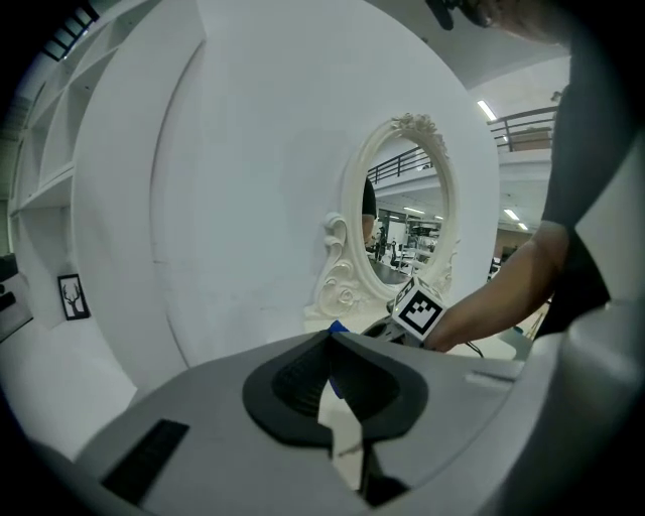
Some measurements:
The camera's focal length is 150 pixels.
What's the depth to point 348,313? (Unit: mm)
495 millimeters
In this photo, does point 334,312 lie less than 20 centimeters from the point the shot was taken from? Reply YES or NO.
NO
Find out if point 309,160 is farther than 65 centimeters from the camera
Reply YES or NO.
NO
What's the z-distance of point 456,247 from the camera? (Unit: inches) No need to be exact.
23 inches
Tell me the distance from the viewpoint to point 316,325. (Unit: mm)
457 millimeters
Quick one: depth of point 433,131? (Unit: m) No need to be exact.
0.40 meters
